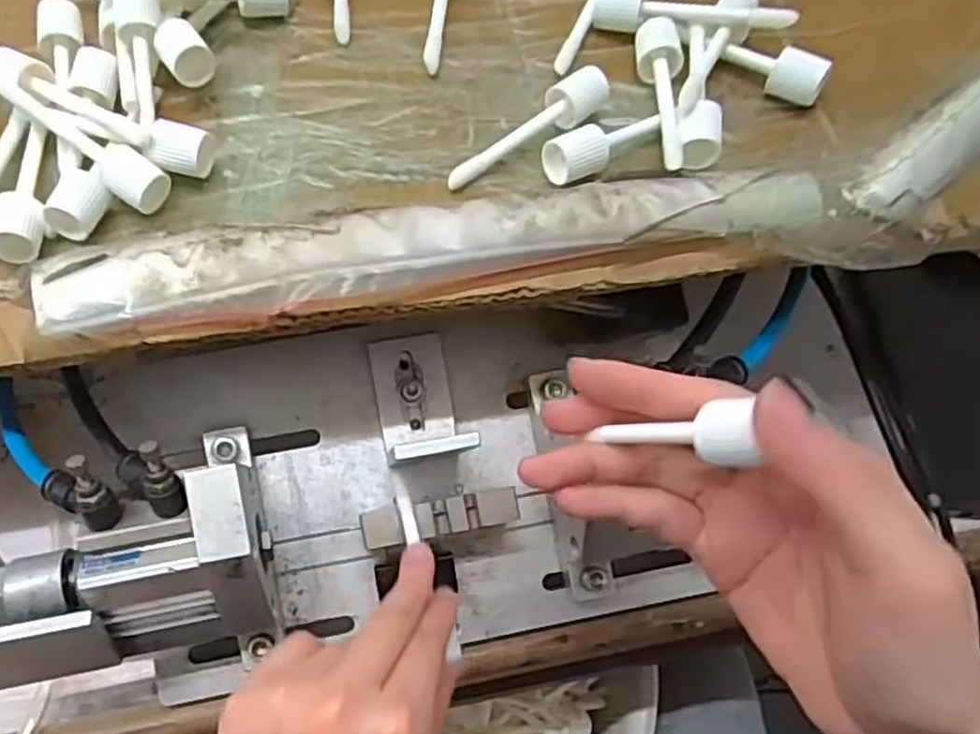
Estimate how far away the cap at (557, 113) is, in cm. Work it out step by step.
Edges: (447, 184), (606, 77)
Actual size ~ 7.9 cm
Size in the image = sqrt((606 - 447)**2 + (184 - 77)**2) = 192 px
Focal length ~ 740 px
Depth = focal length * actual size / size in the image = 740 * 7.9 / 192 = 30.4 cm
